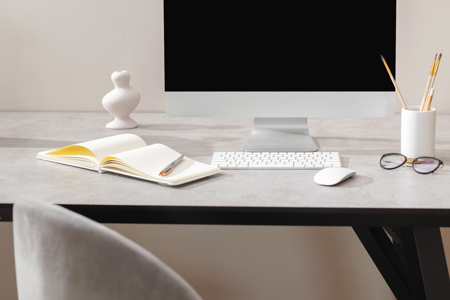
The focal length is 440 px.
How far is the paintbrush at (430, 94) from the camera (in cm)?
98.9
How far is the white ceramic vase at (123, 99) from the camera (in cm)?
129.9
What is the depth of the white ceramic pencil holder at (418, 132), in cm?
98.3
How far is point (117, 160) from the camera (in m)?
0.936
